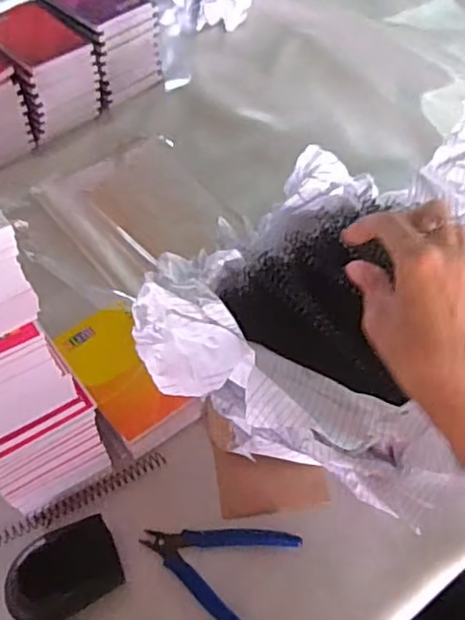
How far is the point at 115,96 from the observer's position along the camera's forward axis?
823 millimetres

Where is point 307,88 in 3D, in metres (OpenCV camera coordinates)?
(0.090, -0.259, 0.836)

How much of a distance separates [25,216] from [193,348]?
11.91 inches

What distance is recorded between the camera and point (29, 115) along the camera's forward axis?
2.457ft

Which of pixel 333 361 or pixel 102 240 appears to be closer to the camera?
pixel 333 361

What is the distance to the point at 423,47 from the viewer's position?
88.4 centimetres

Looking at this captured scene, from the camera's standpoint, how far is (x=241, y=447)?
49.8 cm

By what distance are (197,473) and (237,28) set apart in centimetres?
64.9

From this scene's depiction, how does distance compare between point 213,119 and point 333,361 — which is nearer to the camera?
point 333,361

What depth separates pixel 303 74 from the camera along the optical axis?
85.6 cm

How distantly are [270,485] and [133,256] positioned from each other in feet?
0.962

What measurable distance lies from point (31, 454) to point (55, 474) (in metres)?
0.035

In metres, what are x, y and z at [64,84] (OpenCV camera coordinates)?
(-0.191, -0.244, 0.761)

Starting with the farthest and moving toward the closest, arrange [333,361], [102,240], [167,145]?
1. [167,145]
2. [102,240]
3. [333,361]

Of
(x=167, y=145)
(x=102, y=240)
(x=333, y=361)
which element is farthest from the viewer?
(x=167, y=145)

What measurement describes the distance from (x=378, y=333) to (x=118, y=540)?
25.4 centimetres

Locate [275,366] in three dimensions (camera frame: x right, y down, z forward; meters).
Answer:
(0.034, 0.049, 0.495)

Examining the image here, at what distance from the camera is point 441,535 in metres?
0.466

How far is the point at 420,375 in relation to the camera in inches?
15.02

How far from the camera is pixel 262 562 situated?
18.06 inches

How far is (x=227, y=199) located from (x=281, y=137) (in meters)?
0.115

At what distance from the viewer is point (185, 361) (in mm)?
489
